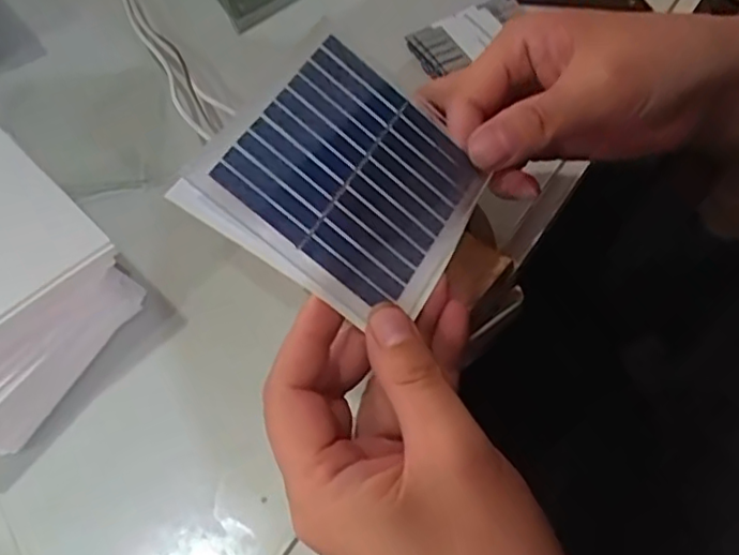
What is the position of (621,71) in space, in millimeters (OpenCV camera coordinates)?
(97, -80, 266)

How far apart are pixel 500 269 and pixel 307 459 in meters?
0.140

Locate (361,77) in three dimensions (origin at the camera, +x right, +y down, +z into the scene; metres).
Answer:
(-0.003, -0.076, 0.263)

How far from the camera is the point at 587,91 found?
26.5cm

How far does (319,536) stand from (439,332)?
0.085 metres

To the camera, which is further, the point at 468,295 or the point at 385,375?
the point at 468,295

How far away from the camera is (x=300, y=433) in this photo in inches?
8.51

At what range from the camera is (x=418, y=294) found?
0.254 metres

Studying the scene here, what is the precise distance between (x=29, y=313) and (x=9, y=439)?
6.6 centimetres

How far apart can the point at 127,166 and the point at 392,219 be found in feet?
0.670

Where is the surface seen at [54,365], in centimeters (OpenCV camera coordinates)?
(-14.1, 4.0, 30.8)

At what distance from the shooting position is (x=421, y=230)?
0.852ft

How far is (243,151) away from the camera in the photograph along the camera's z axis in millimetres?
236

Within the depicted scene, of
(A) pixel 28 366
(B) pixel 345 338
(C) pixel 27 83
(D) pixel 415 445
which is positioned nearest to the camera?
(D) pixel 415 445

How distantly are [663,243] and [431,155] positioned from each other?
29.7cm

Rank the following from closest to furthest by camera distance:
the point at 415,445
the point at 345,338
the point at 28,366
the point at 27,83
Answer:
the point at 415,445 → the point at 345,338 → the point at 28,366 → the point at 27,83

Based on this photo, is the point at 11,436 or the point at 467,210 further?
the point at 11,436

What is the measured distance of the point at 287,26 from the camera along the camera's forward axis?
486mm

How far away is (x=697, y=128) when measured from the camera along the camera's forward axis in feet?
0.985

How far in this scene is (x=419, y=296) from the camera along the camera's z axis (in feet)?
0.831

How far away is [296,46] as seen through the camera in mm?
506

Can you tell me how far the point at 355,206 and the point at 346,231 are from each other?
11 millimetres

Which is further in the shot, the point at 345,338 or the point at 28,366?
the point at 28,366
